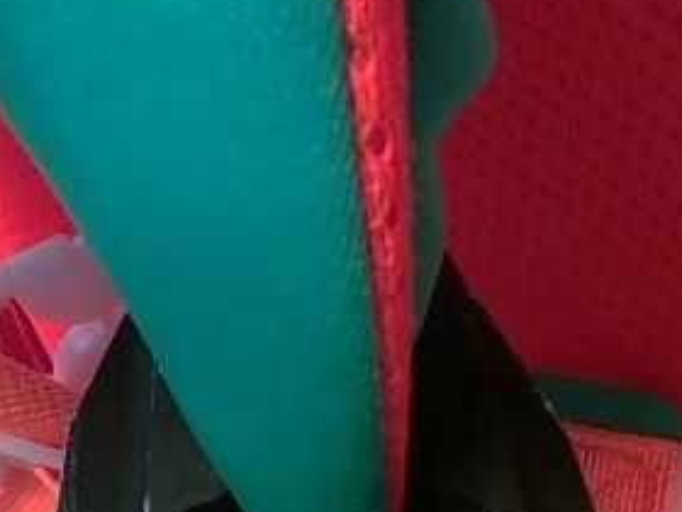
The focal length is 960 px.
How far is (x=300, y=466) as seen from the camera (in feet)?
0.238

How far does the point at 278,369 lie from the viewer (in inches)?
2.69

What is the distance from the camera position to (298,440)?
0.234ft

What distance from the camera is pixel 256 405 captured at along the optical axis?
7.0cm

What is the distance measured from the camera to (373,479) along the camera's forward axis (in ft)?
0.241

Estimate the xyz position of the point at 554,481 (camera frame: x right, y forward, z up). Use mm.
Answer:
(17, 81, -18)

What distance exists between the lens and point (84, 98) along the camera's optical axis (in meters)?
0.061

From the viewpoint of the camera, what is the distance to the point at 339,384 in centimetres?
6.9

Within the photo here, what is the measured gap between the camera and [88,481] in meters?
0.077

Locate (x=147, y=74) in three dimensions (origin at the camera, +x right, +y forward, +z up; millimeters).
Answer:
(-12, 58, 11)

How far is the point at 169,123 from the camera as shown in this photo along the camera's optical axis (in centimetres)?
6.0

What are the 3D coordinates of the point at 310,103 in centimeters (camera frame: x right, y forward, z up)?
(-0.2, 5.8, 0.9)
